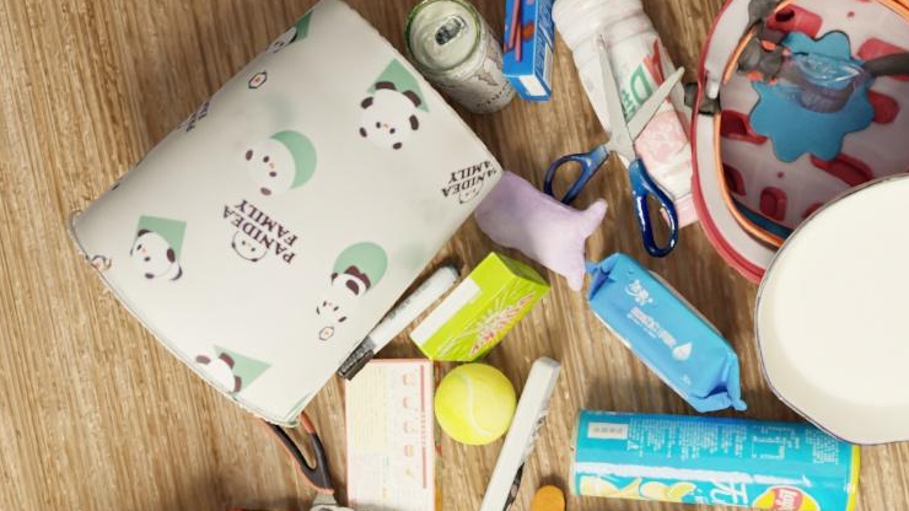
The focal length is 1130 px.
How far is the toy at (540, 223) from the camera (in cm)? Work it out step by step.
Edge pixels: (474, 211), (585, 246)
Actual size ≈ 9.2 cm
Size in the image = √((585 − 474)² + (246 − 211)²) = 116 px
Depth = focal length × actual size ÷ size in the image = 1130 × 9.2 ÷ 116 = 89.6 cm
